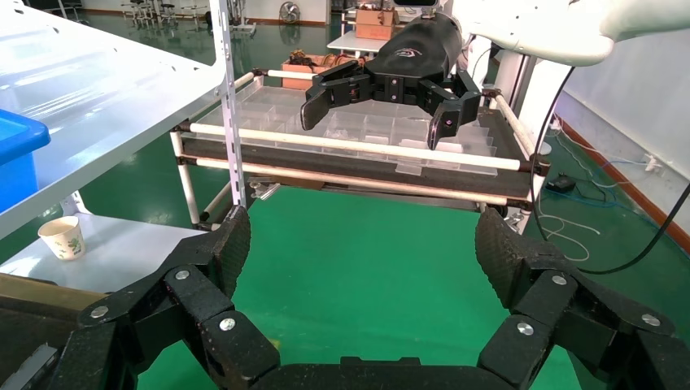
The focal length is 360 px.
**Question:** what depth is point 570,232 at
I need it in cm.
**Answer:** ~208.1 cm.

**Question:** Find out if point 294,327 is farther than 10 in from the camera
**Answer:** Yep.

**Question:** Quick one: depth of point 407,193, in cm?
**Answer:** ~105.6 cm.

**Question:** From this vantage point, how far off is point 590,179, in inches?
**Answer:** ~103.6 in.

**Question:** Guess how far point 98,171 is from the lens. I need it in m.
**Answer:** ~0.385 m.

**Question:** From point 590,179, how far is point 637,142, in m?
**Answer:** ~0.375 m.

